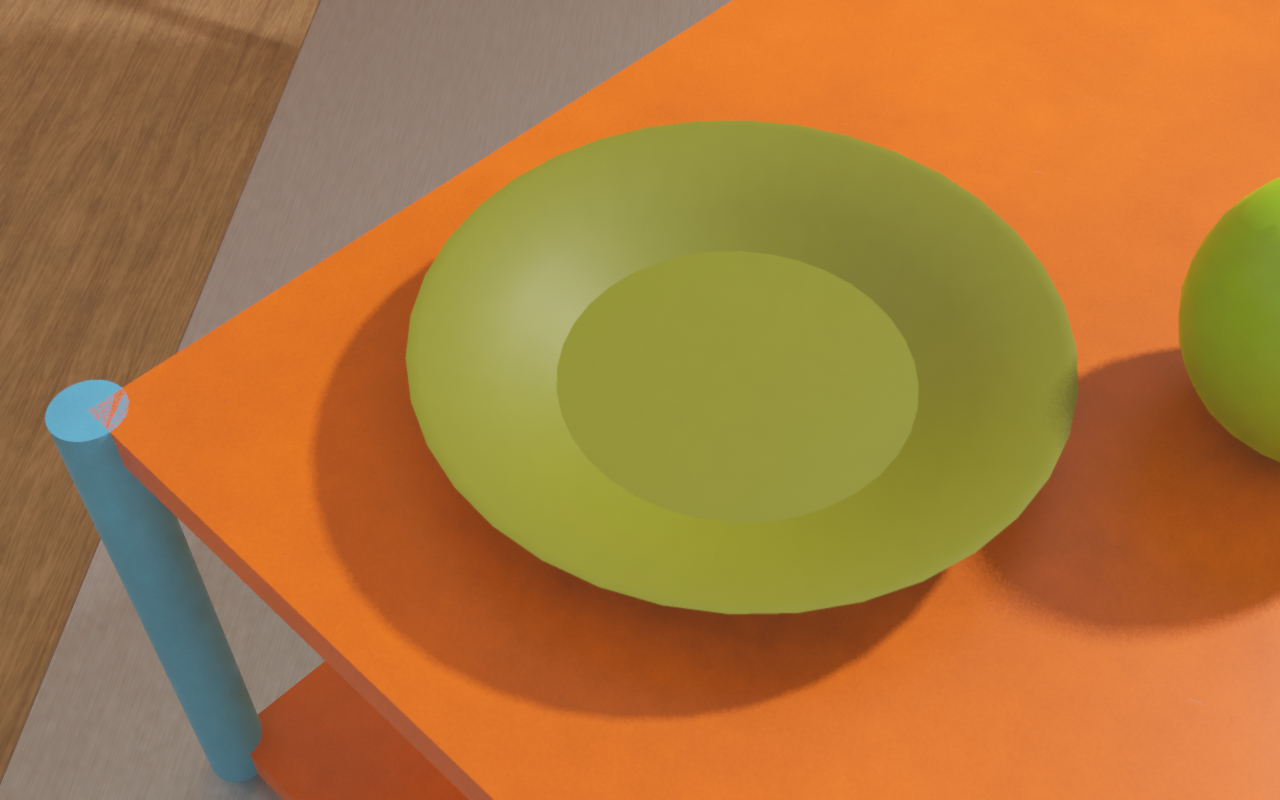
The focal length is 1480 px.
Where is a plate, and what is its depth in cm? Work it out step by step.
Location: (742, 367)
Endpoints: (407, 367), (1076, 367)
Span in pixels = 1076 − 407 = 669 px
True span ≈ 15.4 cm
Distance from the camera = focal length × true span ÷ span in pixels = 1480 × 15.4 ÷ 669 = 34.1 cm
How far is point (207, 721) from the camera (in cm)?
45.9
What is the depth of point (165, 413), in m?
0.361
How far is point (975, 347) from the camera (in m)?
0.359
